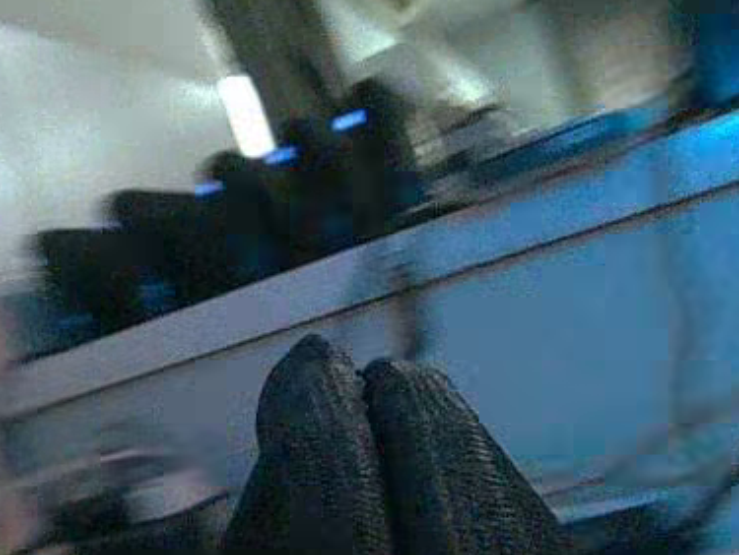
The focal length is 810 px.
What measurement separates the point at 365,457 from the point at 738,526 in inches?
17.21

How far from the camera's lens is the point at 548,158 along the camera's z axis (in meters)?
0.428

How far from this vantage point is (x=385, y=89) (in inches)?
22.45

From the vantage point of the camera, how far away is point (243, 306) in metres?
0.542

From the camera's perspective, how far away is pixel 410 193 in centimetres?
54.4

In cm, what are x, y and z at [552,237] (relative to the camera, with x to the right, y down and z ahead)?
(10.4, -2.2, 47.1)

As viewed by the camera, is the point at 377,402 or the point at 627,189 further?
the point at 627,189

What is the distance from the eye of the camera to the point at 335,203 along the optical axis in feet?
1.931

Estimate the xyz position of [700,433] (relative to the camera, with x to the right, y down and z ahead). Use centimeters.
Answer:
(18.4, 8.8, 45.5)

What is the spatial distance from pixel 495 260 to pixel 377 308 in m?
0.081

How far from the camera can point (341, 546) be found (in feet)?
0.205

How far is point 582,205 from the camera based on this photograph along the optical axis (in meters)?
0.461

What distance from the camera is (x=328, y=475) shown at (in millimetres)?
70

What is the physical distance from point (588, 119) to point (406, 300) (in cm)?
14.9

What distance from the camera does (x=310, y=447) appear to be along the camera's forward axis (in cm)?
7.4

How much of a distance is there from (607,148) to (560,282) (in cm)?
8.5

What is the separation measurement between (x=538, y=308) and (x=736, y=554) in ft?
0.554

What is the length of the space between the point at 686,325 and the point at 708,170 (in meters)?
0.085

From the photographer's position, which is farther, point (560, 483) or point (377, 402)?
point (560, 483)

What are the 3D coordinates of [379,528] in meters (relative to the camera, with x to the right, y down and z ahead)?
(0.001, 0.021, 0.065)
